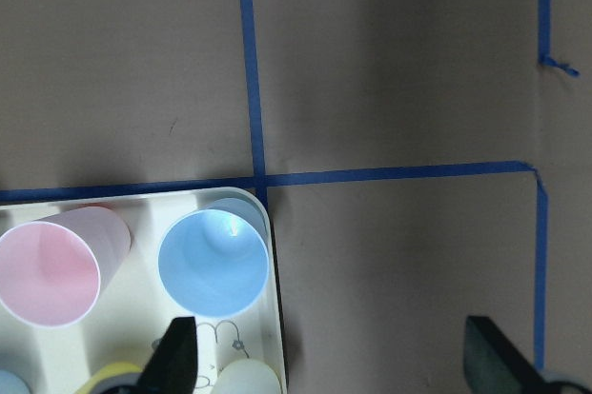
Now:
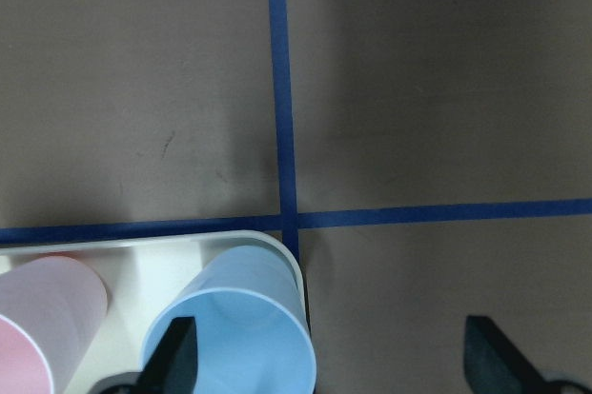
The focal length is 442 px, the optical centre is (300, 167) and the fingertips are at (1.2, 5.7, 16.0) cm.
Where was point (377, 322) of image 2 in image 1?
[326, 255]
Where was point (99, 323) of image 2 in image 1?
[126, 254]
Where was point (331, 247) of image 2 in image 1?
[290, 200]
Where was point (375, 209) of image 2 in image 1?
[321, 172]
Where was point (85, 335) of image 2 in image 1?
[118, 259]
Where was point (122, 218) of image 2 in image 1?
[141, 179]
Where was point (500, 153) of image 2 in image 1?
[411, 130]
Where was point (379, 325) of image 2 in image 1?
[328, 257]
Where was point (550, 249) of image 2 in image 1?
[452, 201]
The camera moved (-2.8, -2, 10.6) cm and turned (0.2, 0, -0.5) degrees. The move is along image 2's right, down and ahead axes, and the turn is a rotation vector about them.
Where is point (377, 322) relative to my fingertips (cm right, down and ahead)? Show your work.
Same point in image 1: (326, 255)
Lens distortion: small
Without the rotation = (326, 255) rotated by (-0.2, 0, 0.5) degrees = (325, 257)
Disparity in y = 257 - 322 = -65 px
Pixels from centre = 257 - 167 = 90 px
Depth = (focal length * move down - pixels from centre * move ahead) / disparity = (442 * (-2) - 90 * 10.6) / (-65) = (-884 - 954) / (-65) = -1838 / (-65) = 28.3 cm
Right of the camera = (x - centre x) * depth / focal length = (377 - 300) * 28.3 / 442 = 4.9 cm
Down from the camera = (y - centre y) * depth / focal length = (322 - 167) * 28.3 / 442 = 9.9 cm
From the fingertips = (right, down, depth) - fingertips = (4.9, 9.9, 28.3) - (1.2, 5.7, 16.0) = (3.7, 4.2, 12.3) cm
Would closing now pinch that exact spot? no
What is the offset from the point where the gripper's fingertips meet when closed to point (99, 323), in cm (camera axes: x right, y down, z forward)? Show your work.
Same point in image 1: (126, 254)
Lens distortion: small
Without the rotation = (126, 254) rotated by (-0.2, 0, 0.5) degrees = (125, 254)
Disparity in y = 254 - 323 = -69 px
Pixels from centre = 254 - 167 = 87 px
Depth = (focal length * move down - pixels from centre * move ahead) / disparity = (442 * (-2) - 87 * 10.6) / (-69) = (-884 - 922.2) / (-69) = -1806.2 / (-69) = 26.2 cm
Right of the camera = (x - centre x) * depth / focal length = (99 - 300) * 26.2 / 442 = -11.9 cm
Down from the camera = (y - centre y) * depth / focal length = (323 - 167) * 26.2 / 442 = 9.2 cm
From the fingertips = (right, down, depth) - fingertips = (-11.9, 9.2, 26.2) - (1.2, 5.7, 16.0) = (-13.1, 3.5, 10.2) cm
Would closing now pinch that exact spot? no
